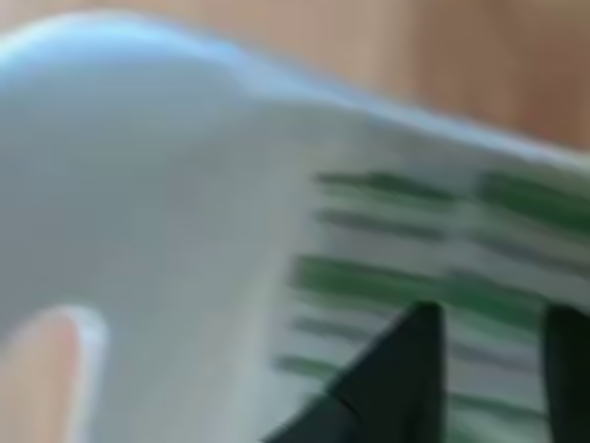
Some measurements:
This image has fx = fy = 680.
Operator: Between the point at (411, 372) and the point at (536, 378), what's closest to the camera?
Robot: the point at (411, 372)
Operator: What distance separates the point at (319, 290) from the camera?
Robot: about 5.2 in
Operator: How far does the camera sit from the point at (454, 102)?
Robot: about 5.2 in
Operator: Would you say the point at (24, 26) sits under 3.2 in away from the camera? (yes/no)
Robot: no
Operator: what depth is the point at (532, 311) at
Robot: about 4.6 in
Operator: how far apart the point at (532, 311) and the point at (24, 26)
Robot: about 5.1 in
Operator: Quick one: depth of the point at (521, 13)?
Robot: about 5.0 in
